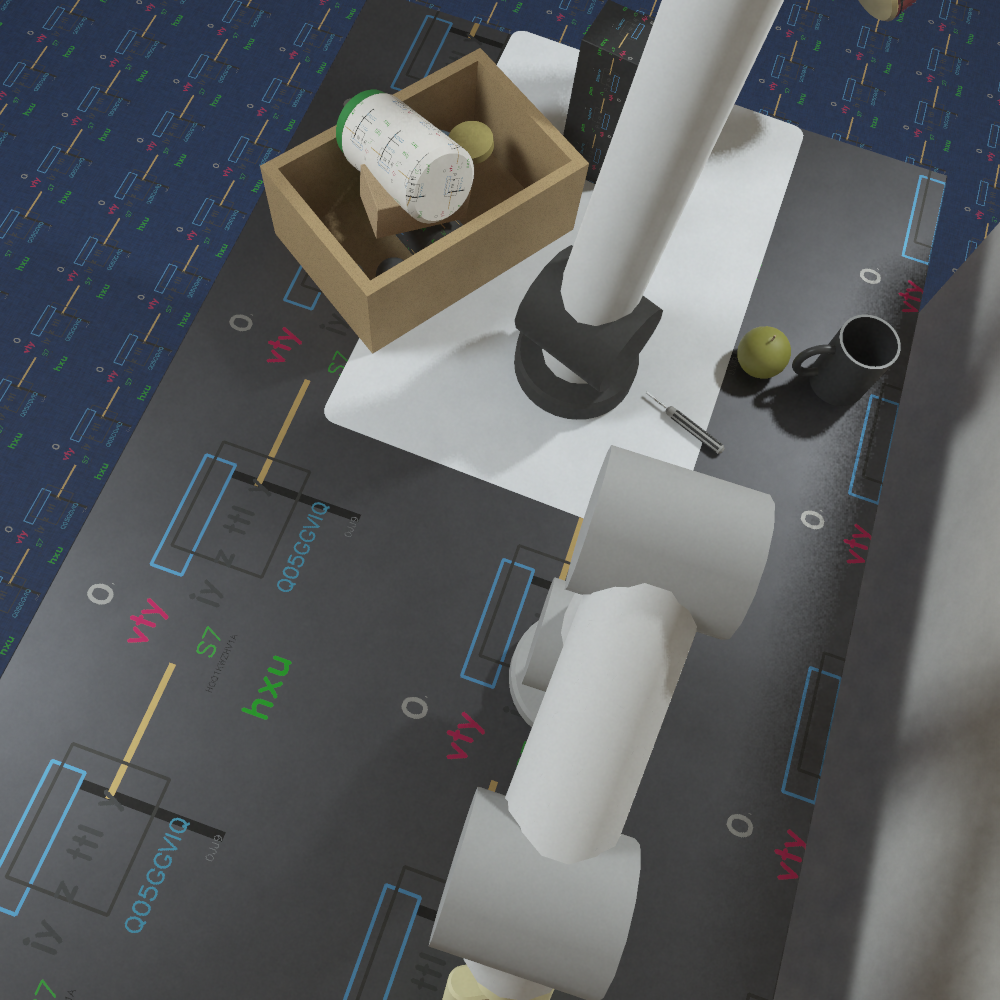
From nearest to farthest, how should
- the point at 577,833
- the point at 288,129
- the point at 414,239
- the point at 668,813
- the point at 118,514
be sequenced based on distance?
the point at 577,833
the point at 668,813
the point at 118,514
the point at 414,239
the point at 288,129

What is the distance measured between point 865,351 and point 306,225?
0.648 metres

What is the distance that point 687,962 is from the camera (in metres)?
0.916

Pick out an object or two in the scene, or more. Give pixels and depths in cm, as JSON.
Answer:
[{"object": "cap", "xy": [474, 139], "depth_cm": 112.6}, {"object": "jar", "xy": [405, 155], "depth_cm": 99.0}]

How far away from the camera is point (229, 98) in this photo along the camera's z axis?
212.2 cm

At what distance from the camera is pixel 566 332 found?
0.994 m

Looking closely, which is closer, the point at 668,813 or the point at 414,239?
the point at 668,813

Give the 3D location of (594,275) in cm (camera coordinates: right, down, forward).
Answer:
(9.0, -21.3, 92.6)

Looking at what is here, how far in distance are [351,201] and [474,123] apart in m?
0.176

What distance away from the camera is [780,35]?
2.309 m

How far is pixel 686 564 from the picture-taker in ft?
1.938

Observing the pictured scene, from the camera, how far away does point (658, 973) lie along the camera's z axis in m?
0.910

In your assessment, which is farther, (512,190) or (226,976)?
(512,190)

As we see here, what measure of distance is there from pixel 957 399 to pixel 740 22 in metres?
0.739

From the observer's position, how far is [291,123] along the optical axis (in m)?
2.111

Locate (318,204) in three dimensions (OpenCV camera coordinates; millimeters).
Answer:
(-214, -349, 1151)

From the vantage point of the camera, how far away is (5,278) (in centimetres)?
192.5

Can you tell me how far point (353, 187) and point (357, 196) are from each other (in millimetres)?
20
